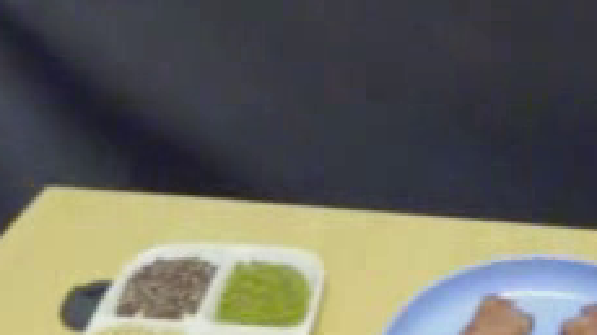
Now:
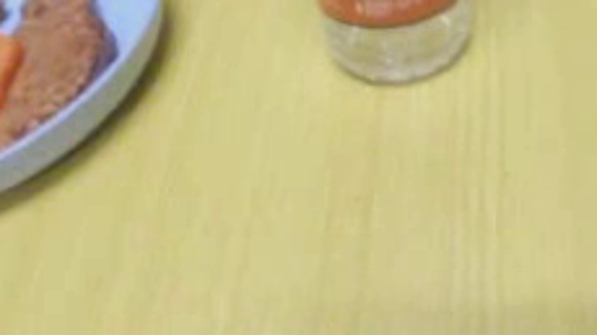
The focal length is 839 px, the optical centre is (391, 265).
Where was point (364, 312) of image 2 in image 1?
out of view
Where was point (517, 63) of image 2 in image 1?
out of view
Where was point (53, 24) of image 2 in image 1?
out of view
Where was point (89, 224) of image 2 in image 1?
out of view
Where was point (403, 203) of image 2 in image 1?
out of view
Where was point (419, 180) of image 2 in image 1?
out of view
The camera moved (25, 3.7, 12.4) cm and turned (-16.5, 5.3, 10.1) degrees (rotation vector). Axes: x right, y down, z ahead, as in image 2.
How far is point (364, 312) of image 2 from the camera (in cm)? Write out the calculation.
Same point in image 1: out of view, so can't triangulate
Depth by eye ~ 28.1 cm
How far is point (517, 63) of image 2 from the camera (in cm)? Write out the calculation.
Same point in image 1: out of view, so can't triangulate
Depth by eye ~ 34.6 cm
